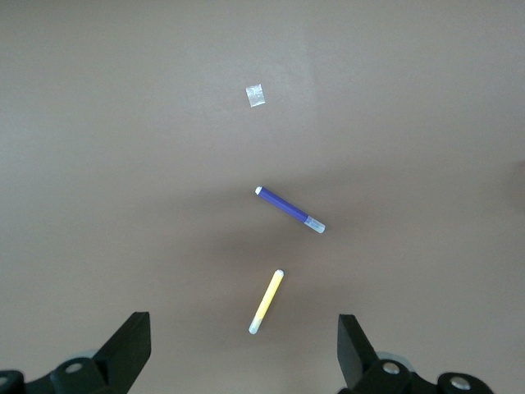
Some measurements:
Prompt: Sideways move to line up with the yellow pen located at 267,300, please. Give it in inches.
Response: Right by 0.5 inches.

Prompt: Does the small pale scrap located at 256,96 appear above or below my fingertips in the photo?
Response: Above.

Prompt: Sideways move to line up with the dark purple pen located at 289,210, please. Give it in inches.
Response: Right by 2.0 inches.

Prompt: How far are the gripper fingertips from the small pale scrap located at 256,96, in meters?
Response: 0.402 meters.

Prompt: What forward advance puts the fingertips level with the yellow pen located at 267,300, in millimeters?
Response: 392 millimeters.

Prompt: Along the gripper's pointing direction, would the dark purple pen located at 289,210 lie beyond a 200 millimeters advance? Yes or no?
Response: Yes.

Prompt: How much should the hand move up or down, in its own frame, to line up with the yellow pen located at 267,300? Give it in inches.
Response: Down by 6.0 inches.

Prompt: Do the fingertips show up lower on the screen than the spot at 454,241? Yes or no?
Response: Yes.

